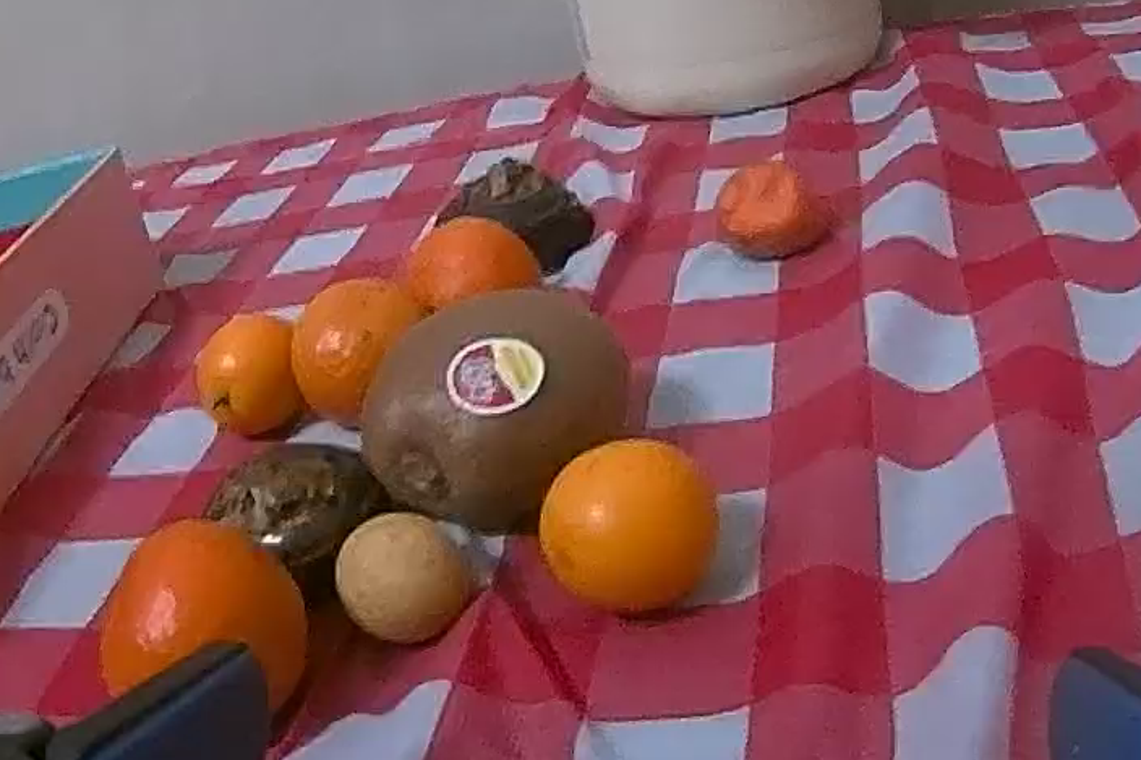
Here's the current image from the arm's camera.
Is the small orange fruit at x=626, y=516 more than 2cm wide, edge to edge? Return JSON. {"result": true}
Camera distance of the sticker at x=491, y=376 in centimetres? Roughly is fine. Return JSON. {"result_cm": 23}
